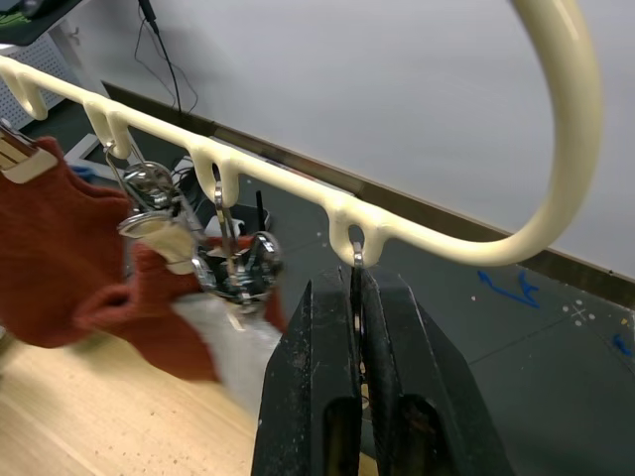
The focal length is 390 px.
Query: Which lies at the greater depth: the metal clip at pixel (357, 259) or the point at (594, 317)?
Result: The point at (594, 317)
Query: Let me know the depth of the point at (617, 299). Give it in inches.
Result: 41.9 inches
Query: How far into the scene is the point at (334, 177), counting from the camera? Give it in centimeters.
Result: 126.8 centimeters
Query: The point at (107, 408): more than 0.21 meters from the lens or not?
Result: Yes
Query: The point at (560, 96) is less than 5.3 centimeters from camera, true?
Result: No
